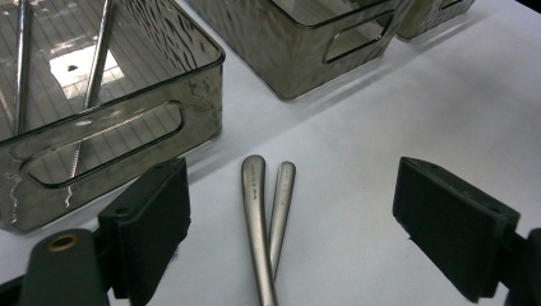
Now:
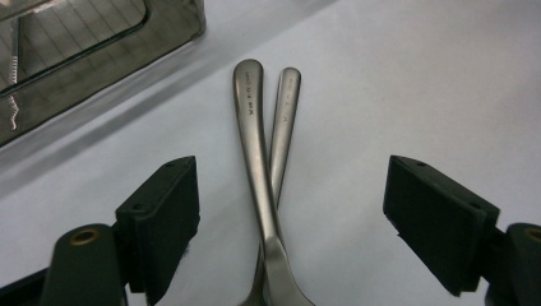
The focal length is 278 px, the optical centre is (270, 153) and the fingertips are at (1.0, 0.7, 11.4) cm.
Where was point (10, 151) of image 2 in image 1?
[59, 224]
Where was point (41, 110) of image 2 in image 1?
[90, 192]
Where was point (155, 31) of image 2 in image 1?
[184, 134]
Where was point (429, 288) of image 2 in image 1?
out of view
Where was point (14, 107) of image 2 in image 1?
[69, 192]
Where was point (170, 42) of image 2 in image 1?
[194, 141]
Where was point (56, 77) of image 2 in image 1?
[106, 169]
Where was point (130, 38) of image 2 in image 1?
[166, 141]
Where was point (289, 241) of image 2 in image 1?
[285, 304]
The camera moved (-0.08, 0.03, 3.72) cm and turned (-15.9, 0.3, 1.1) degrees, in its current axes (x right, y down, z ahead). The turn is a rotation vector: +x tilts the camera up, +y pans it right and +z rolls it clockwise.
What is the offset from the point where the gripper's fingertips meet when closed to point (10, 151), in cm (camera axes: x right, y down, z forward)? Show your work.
Same point in image 1: (59, 224)
Lens distortion: small
Corrected for the turn = (59, 224) rotated by (15.9, -0.3, -1.1) degrees = (64, 149)
Shift in x = 64 - 10 = 54 px
Pixels from centre = 64 - 270 = -206 px
Depth = (focal length × move right - pixels from centre × move ahead) / shift = (278 × (-0.08) - (-206) × 3.72) / 54 = (-22.24 - (-766.32)) / 54 = 744.08 / 54 = 13.8 cm
Right of the camera = (x - centre x) × depth / focal length = (10 - 270) × 13.8 / 278 = -12.9 cm
Down from the camera = (y - centre y) × depth / focal length = (151 - 153) × 13.8 / 278 = -0.1 cm
From the fingertips = (right, down, depth) - fingertips = (-12.9, -0.1, 13.8) - (1.0, 0.7, 11.4) = (-13.9, -0.8, 2.4) cm
Between the fingers? no
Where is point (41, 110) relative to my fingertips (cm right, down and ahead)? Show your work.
Same point in image 1: (90, 192)
Lens distortion: small
Corrected for the turn = (90, 192) rotated by (15.9, -0.3, -1.1) degrees = (88, 118)
Shift in x = 88 - 41 = 47 px
Pixels from centre = 88 - 270 = -182 px
Depth = (focal length × move right - pixels from centre × move ahead) / shift = (278 × (-0.08) - (-182) × 3.72) / 47 = (-22.24 - (-677.04)) / 47 = 654.8 / 47 = 13.9 cm
Right of the camera ≈ -11.6 cm
Down from the camera ≈ -2.2 cm
From the fingertips = (right, down, depth) - fingertips = (-11.6, -2.2, 13.9) - (1.0, 0.7, 11.4) = (-12.6, -2.9, 2.5) cm
Between the fingers? no
